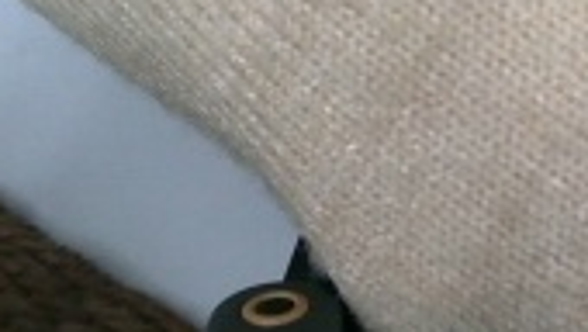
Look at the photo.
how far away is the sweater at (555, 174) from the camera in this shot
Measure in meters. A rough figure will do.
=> roughly 0.07 meters
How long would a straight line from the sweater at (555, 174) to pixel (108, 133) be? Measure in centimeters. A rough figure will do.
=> roughly 14 centimeters
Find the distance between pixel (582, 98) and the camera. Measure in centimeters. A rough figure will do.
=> roughly 7 centimeters
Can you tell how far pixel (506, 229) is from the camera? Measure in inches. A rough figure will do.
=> roughly 3 inches
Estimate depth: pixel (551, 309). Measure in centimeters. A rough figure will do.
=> roughly 8 centimeters
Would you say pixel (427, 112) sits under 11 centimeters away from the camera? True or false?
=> true
